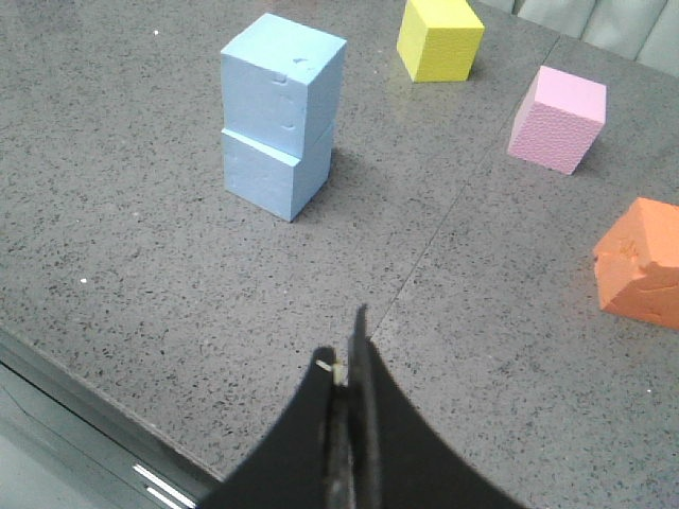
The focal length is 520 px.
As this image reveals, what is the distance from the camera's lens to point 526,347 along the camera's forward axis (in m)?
0.355

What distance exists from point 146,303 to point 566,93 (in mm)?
378

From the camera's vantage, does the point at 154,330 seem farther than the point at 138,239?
No

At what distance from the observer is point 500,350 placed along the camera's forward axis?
35.1 centimetres

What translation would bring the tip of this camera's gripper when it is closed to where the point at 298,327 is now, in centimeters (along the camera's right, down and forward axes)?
(-2.8, 2.3, 22.4)

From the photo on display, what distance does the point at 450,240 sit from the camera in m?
0.407

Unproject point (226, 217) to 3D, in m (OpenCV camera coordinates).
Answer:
(-0.082, -0.018, 0.392)

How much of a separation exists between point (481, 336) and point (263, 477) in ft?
1.012

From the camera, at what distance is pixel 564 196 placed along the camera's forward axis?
459 mm

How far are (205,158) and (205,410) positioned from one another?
0.694 feet

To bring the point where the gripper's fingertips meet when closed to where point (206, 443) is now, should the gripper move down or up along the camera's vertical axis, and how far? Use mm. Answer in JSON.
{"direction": "down", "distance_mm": 78}

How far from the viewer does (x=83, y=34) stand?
1.680 feet

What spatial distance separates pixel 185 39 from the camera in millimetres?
531

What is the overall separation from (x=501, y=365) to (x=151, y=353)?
22.1 centimetres

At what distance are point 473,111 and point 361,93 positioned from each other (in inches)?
4.46

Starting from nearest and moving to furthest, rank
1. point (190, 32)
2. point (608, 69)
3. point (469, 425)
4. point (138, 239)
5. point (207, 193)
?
point (469, 425), point (138, 239), point (207, 193), point (190, 32), point (608, 69)

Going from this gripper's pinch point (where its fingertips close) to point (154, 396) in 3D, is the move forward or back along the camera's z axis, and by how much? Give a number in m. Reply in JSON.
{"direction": "forward", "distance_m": 0.184}

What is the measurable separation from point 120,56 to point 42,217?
0.671 ft

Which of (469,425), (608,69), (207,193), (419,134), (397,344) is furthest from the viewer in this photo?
(608,69)

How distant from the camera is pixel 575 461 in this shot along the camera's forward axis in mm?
310

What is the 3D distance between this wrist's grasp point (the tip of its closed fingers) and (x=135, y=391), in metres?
0.225

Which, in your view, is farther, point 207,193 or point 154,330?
point 207,193

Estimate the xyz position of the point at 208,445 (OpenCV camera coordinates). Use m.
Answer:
(-0.070, 0.111, 0.288)

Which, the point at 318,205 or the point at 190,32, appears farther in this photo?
the point at 190,32

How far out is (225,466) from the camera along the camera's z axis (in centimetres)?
28.2

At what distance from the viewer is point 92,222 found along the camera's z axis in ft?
1.221

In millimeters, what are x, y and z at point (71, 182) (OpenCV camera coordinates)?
(-197, -44, 392)
